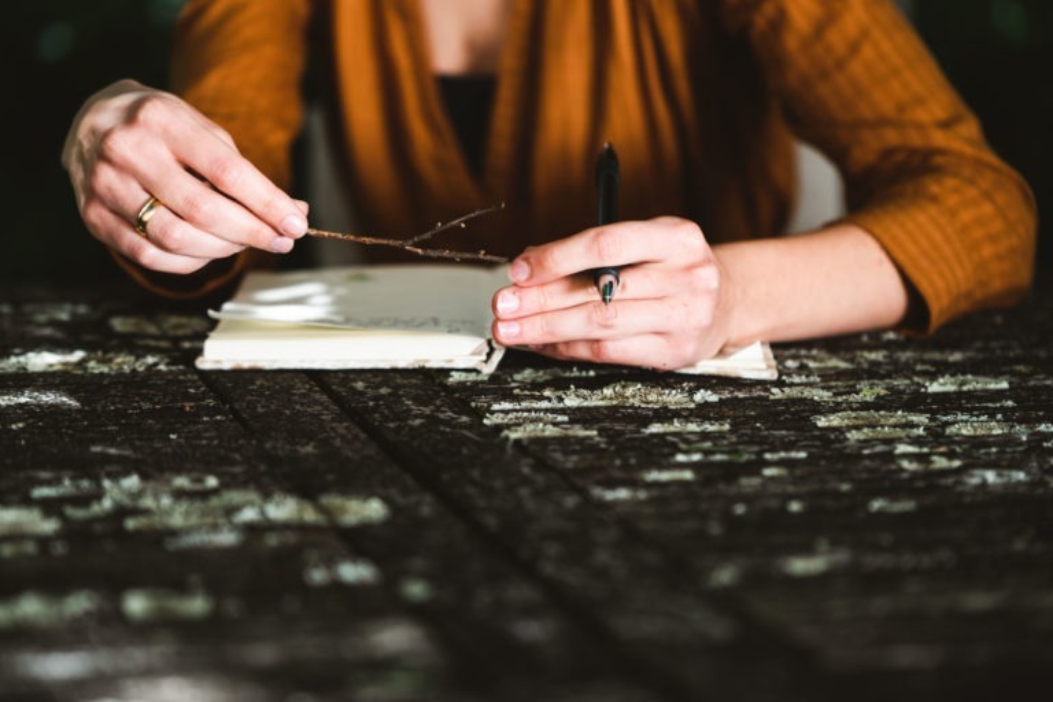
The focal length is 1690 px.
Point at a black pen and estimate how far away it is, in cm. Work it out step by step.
Position in the image: (606, 215)
Edges: (606, 303), (608, 143)
Size in pixels = sqrt((608 - 606)^2 + (303 - 143)^2) = 160 px
True size ≈ 7.7 cm
Distance from the camera = focal length * true size / size in pixels = 1690 * 7.7 / 160 = 81.3 cm
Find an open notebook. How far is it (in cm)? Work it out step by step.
Position in the image: (383, 321)
Edges: (210, 313), (769, 350)
Size in pixels = sqrt((769 - 210)^2 + (350 - 313)^2) = 560 px
True size ≈ 27.7 cm
Distance from the camera = focal length * true size / size in pixels = 1690 * 27.7 / 560 = 83.6 cm
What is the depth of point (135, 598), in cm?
55.6
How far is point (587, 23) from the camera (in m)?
1.100
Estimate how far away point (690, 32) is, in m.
1.082
